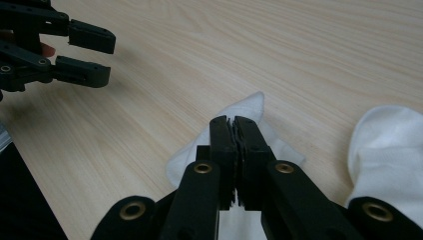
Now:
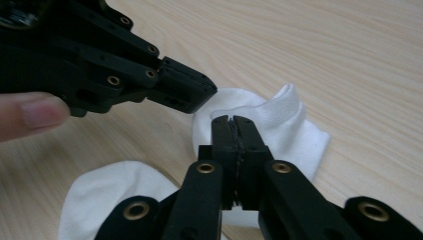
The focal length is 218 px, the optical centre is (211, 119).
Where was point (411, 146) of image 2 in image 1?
[362, 58]
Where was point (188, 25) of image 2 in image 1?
out of view
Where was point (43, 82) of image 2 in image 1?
moved
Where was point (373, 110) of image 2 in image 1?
[335, 36]
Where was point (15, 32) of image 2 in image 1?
moved
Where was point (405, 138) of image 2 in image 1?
[358, 53]
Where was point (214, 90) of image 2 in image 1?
moved
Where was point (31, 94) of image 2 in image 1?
moved
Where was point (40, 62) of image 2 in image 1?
moved
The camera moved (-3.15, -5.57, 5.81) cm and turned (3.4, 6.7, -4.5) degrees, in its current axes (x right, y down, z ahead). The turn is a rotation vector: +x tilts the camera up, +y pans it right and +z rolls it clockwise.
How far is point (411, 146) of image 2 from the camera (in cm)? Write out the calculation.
In image 1: (362, 58)
Lens distortion: small
Corrected for the turn = (362, 58) rotated by (-3.4, -6.7, 4.5) degrees = (329, 85)
Parallax in x = 329 − 411 = -82 px
Pixels from centre = 329 − 211 = 118 px
Depth = (focal length × move right − pixels from centre × move ahead) / parallax = (218 × (-3.15) − 118 × 5.81) / (-82) = (-686.7 − 685.58) / (-82) = -1372.28 / (-82) = 16.7 cm
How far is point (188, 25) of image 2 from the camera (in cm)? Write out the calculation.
In image 1: out of view, so can't triangulate
Estimated depth ≈ 25.6 cm
